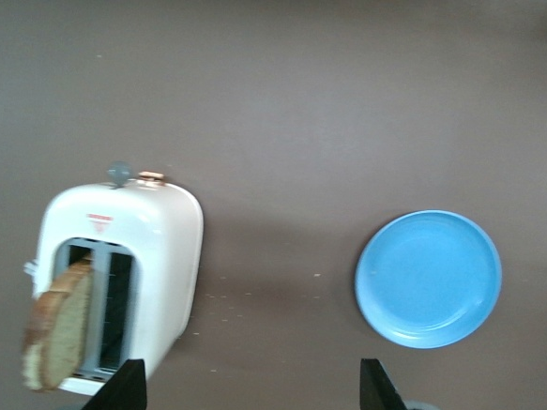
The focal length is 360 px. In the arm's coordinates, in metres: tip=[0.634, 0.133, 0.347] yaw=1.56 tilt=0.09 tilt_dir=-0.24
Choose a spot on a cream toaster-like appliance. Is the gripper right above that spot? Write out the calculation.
Cream toaster-like appliance: pixel (139, 225)
Going straight down, the gripper lands at: (275, 228)
Error right in the picture ~ -0.125 m
Error up in the picture ~ 0.035 m
Picture right, in the arm's axes = (cos(yaw), sin(yaw)) = (cos(1.56), sin(1.56)) = (0.011, 1.000)
Picture up, in the arm's axes = (-sin(yaw), cos(yaw)) = (-1.000, 0.011)
Move = error right * picture right + error up * picture up = -0.125 * (0.011, 1.000) + 0.035 * (-1.000, 0.011) = (-0.036, -0.125) m
Goal = tip + move = (0.634, 0.133) + (-0.036, -0.125) = (0.598, 0.008) m
Length of the move = sqrt((-0.036)**2 + (-0.125)**2) = 0.130 m
Lined up (within 0.02 m)? 0.130 >= 0.02, so no
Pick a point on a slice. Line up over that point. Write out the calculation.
Slice: pixel (55, 330)
Going straight down, the gripper lands at: (275, 228)
Error right in the picture ~ -0.188 m
Error up in the picture ~ -0.050 m
Picture right, in the arm's axes = (cos(yaw), sin(yaw)) = (cos(1.56), sin(1.56)) = (0.011, 1.000)
Picture up, in the arm's axes = (-sin(yaw), cos(yaw)) = (-1.000, 0.011)
Move = error right * picture right + error up * picture up = -0.188 * (0.011, 1.000) + (-0.050) * (-1.000, 0.011) = (0.048, -0.189) m
Goal = tip + move = (0.634, 0.133) + (0.048, -0.189) = (0.682, -0.056) m
Length of the move = sqrt(0.048**2 + (-0.189)**2) = 0.195 m
Lined up already (within 0.02 m)? 0.195 >= 0.02, so no
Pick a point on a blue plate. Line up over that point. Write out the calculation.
Blue plate: pixel (429, 271)
Going straight down, the gripper lands at: (275, 228)
Error right in the picture ~ 0.220 m
Error up in the picture ~ -0.066 m
Picture right, in the arm's axes = (cos(yaw), sin(yaw)) = (cos(1.56), sin(1.56)) = (0.011, 1.000)
Picture up, in the arm's axes = (-sin(yaw), cos(yaw)) = (-1.000, 0.011)
Move = error right * picture right + error up * picture up = 0.220 * (0.011, 1.000) + (-0.066) * (-1.000, 0.011) = (0.068, 0.219) m
Goal = tip + move = (0.634, 0.133) + (0.068, 0.219) = (0.702, 0.352) m
Length of the move = sqrt(0.068**2 + 0.219**2) = 0.229 m
Lined up already (within 0.02 m)? 0.229 >= 0.02, so no
